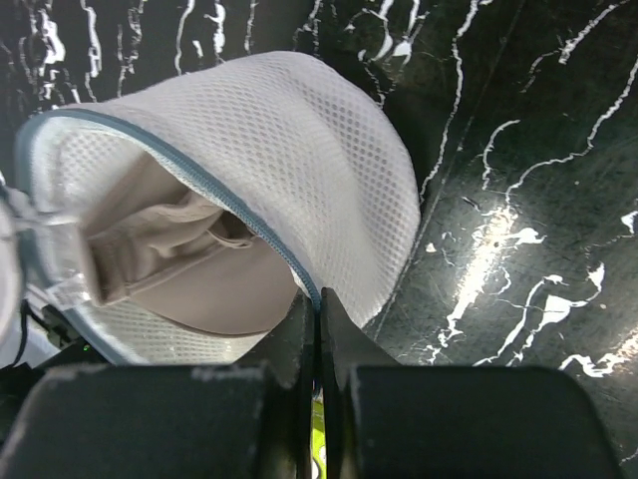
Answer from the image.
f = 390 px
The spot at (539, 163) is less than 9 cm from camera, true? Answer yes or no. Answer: No
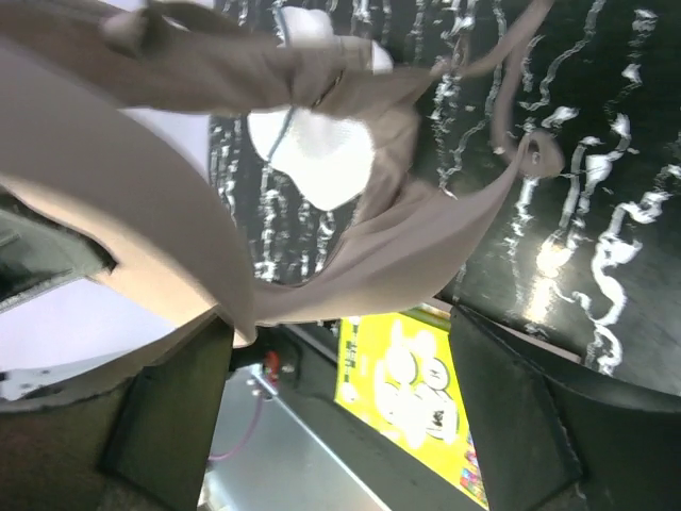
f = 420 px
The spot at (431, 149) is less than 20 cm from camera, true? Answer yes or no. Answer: No
